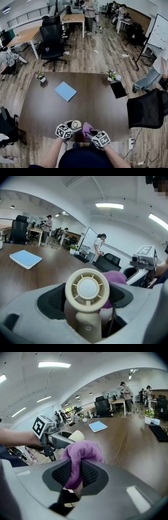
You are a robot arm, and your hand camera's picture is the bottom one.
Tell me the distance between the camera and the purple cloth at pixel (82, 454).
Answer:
10.1 centimeters
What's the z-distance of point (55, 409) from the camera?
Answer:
429.5 centimeters
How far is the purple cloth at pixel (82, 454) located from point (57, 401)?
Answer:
615.4 centimeters
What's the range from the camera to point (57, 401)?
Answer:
410.5 centimeters
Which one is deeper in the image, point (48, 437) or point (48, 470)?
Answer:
point (48, 437)
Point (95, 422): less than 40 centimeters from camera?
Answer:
no
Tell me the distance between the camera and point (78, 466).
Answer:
9.6 centimeters
